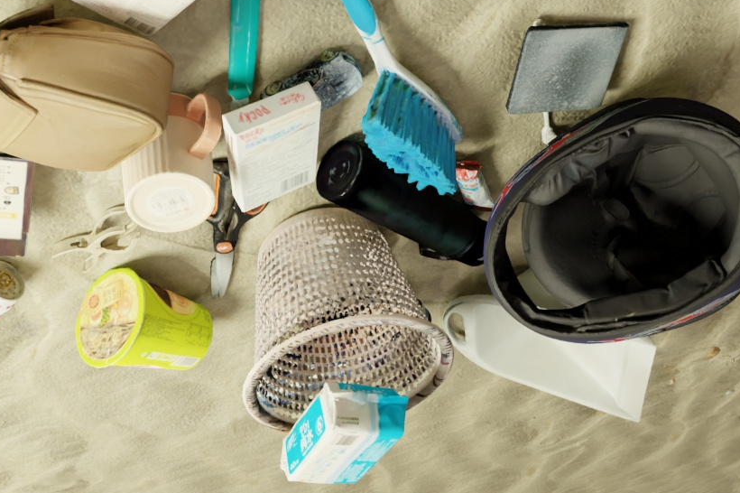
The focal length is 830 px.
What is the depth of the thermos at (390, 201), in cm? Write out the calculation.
Edge pixels: (321, 159), (482, 251)
Physical size across the view ≈ 21.1 cm
Size in pixels = √((482 - 321)² + (251 - 159)²) = 185 px
Depth = focal length · physical size / size in pixels = 830 · 21.1 / 185 = 94.7 cm
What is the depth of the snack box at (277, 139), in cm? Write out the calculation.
Edge pixels: (309, 83), (242, 211)
Physical size across the view ≈ 13.8 cm
Size in pixels = √((309 - 242)² + (211 - 83)²) = 144 px
Depth = focal length · physical size / size in pixels = 830 · 13.8 / 144 = 79.5 cm
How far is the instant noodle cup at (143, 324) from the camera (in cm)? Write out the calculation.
Edge pixels: (76, 321), (212, 321)
Physical size across the view ≈ 15.7 cm
Size in pixels = 212 - 76 = 136 px
Depth = focal length · physical size / size in pixels = 830 · 15.7 / 136 = 95.8 cm
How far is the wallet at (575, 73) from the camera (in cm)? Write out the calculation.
Edge pixels: (507, 111), (628, 25)
Physical size across the view ≈ 15.2 cm
Size in pixels = √((628 - 507)² + (111 - 25)²) = 148 px
Depth = focal length · physical size / size in pixels = 830 · 15.2 / 148 = 85.2 cm
